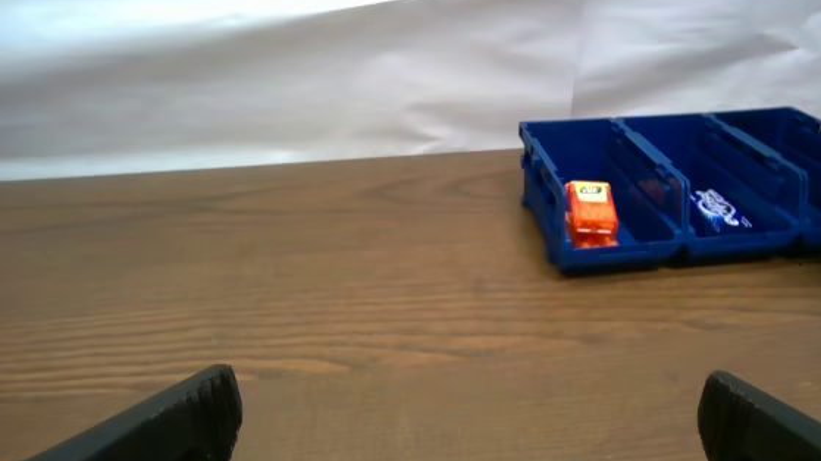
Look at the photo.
In this image, the orange candy sits on the gripper's right.
The fingertips would draw even with the orange candy after a forward move of 29.5 centimetres.
